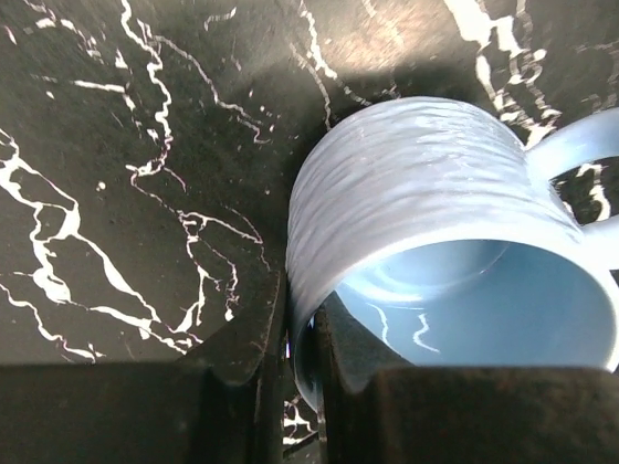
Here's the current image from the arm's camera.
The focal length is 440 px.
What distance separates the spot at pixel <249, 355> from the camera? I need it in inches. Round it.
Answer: That's 3 inches.
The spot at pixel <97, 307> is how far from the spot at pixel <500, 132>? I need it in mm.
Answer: Somewhere around 194 millimeters.
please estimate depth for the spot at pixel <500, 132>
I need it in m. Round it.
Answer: Looks like 0.15 meters.
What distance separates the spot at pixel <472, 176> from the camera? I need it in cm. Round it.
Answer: Roughly 12 centimeters from the viewpoint.
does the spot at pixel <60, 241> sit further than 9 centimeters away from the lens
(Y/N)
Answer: Y
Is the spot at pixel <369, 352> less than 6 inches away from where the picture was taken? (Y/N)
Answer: Y
